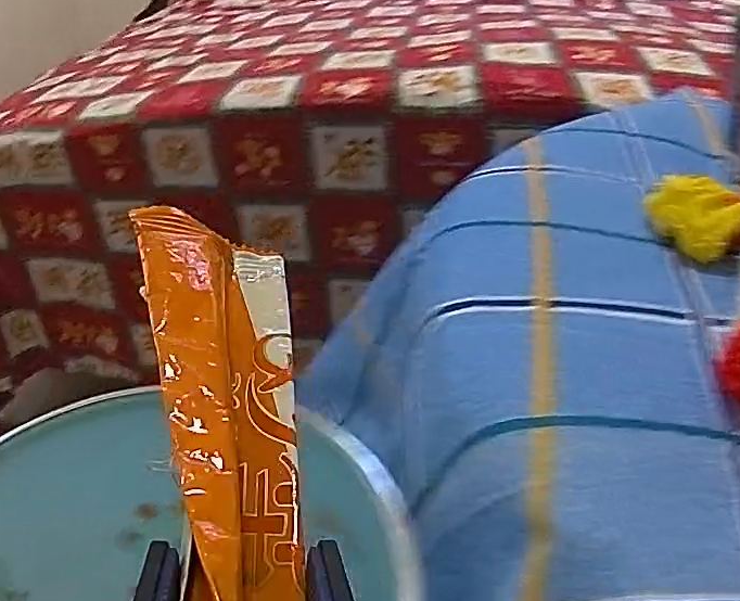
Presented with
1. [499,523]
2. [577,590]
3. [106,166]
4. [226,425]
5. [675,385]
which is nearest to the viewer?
[226,425]

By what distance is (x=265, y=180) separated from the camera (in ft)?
2.472

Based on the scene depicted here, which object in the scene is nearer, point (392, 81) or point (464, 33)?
point (392, 81)

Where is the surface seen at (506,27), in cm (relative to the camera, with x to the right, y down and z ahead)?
(20.1, -38.2, 87.3)

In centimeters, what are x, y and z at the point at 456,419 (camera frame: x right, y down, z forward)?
(3.4, 4.5, 25.7)

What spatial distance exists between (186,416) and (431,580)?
0.480ft

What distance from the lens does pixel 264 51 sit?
2.975ft

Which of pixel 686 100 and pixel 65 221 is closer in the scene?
pixel 686 100

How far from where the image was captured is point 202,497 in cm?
10.8

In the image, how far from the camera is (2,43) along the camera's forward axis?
2.057 meters

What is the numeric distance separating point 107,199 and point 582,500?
0.741 m

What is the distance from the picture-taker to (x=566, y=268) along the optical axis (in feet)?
1.074

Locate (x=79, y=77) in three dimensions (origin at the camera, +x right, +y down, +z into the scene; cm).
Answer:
(-45.0, -37.8, 97.5)

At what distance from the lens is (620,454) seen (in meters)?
0.218

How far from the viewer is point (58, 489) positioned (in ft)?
0.950

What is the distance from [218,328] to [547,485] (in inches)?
4.94

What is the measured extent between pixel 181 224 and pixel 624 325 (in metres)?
0.201

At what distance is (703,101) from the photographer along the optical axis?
0.537 metres

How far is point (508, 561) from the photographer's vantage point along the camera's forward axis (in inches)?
7.97

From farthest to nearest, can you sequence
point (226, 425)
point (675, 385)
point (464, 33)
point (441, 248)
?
1. point (464, 33)
2. point (441, 248)
3. point (675, 385)
4. point (226, 425)

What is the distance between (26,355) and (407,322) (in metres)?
0.853

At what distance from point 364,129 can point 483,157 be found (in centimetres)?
12.9

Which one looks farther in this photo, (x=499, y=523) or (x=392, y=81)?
(x=392, y=81)
